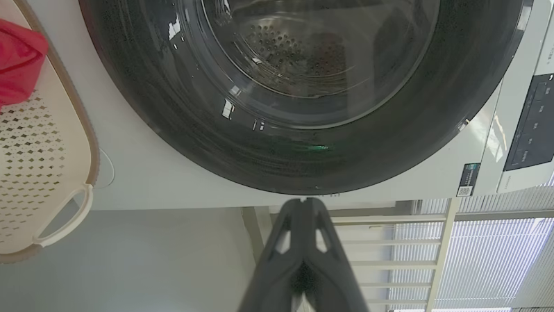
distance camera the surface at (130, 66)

I'd estimate 0.400m.

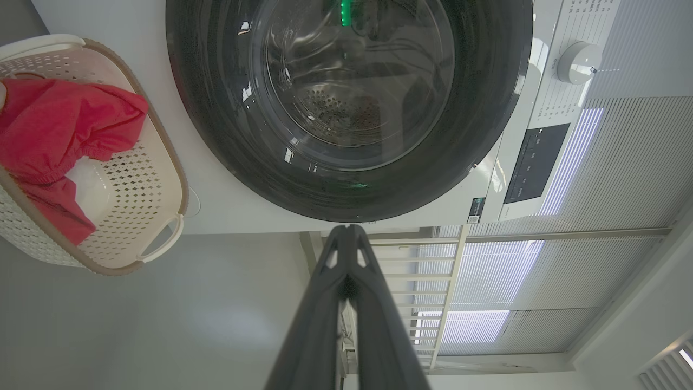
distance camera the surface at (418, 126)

I'd estimate 0.414m.

